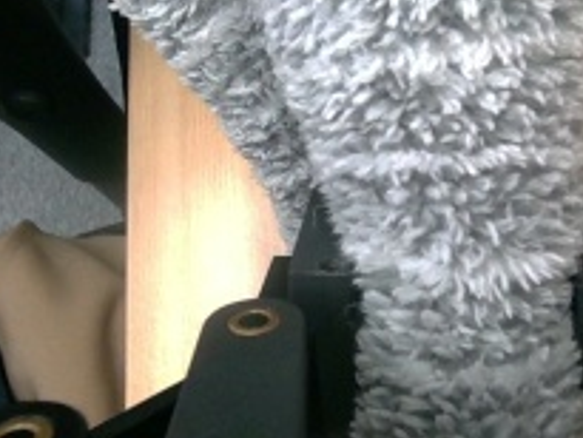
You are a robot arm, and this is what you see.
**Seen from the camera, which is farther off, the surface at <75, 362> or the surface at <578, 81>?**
surface at <75, 362>

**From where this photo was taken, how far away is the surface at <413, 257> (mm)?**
74

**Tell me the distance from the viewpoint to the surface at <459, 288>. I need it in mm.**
72

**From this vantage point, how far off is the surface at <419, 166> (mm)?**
70

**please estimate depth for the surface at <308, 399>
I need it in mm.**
65

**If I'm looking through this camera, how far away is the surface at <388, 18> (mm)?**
67

